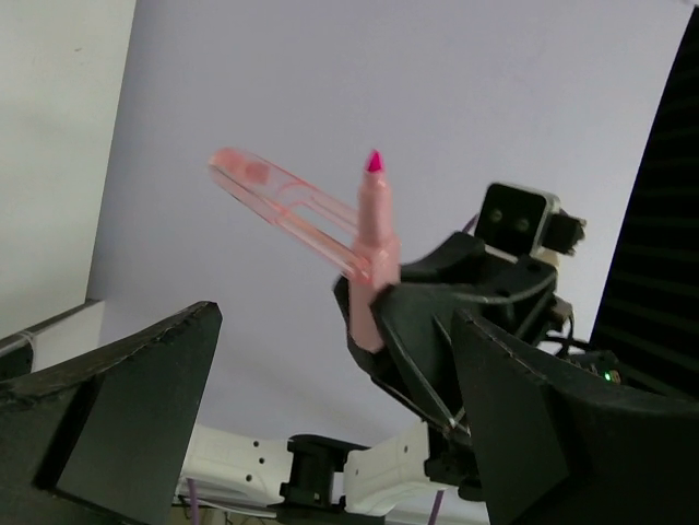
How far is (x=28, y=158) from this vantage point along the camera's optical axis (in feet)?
1.46

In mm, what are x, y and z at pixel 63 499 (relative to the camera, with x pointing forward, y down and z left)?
(73, 40, 49)

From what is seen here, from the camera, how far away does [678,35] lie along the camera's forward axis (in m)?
0.73

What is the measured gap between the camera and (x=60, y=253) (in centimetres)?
55.2

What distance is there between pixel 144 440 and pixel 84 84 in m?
0.57

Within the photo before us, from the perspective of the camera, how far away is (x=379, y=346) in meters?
0.17

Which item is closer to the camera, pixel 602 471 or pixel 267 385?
pixel 602 471

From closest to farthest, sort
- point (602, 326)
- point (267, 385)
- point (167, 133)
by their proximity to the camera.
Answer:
point (167, 133)
point (267, 385)
point (602, 326)

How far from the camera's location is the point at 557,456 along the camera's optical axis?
0.07m

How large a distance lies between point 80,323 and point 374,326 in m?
0.63

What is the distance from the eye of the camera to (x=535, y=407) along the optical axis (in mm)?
81

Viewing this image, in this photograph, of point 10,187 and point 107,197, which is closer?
point 10,187

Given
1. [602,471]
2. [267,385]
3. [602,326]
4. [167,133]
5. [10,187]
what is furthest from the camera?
[602,326]

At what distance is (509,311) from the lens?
209mm

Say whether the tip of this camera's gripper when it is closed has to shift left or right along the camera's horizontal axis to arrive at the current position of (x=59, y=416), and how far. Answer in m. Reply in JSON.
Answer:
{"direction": "left", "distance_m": 0.042}

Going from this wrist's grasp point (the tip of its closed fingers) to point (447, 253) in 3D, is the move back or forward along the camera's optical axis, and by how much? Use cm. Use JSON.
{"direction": "forward", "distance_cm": 9.2}

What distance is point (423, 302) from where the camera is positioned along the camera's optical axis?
0.579 feet

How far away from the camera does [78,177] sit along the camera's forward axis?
55.2cm

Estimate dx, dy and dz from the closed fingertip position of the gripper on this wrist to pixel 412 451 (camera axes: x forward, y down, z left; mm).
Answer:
(244, 153, -64)

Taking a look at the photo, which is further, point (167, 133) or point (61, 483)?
point (167, 133)

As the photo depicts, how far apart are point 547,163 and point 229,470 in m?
0.68

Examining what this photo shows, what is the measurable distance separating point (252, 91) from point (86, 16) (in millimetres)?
241

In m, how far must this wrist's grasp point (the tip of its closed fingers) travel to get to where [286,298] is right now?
0.59

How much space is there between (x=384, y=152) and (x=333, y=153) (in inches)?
3.37

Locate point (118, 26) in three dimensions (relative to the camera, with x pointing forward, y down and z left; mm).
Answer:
(567, -320, 309)

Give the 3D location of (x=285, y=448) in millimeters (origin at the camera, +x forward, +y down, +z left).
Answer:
(497, 212, 74)

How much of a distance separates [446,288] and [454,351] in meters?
0.05
